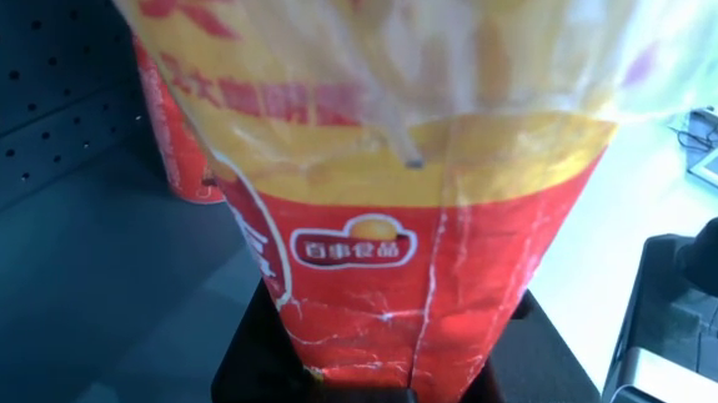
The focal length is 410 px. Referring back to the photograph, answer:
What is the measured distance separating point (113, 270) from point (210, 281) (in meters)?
0.062

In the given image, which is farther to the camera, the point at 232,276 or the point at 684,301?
the point at 684,301

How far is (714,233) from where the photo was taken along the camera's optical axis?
445 mm

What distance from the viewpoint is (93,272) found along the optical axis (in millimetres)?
253

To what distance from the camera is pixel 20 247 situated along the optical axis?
9.84 inches

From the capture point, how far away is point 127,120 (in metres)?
0.321

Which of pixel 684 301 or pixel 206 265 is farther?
pixel 684 301

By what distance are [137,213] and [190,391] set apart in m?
0.136

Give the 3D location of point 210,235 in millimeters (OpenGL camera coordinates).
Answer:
(-109, -25, -296)

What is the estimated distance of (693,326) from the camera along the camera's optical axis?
0.435 m

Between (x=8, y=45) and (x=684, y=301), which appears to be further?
(x=684, y=301)

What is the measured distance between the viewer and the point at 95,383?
21.3cm

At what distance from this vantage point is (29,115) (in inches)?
9.98

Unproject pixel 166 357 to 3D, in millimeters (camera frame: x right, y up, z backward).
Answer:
(-113, -92, -232)

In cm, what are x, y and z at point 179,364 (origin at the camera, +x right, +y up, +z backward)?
(-10.5, -9.6, -23.2)

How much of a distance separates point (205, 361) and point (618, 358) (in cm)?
42.1

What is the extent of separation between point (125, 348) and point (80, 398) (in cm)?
3.2

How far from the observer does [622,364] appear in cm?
41.1

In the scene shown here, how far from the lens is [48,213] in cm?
26.9

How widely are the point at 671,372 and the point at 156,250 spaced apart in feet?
1.574

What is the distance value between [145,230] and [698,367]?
1.710 feet
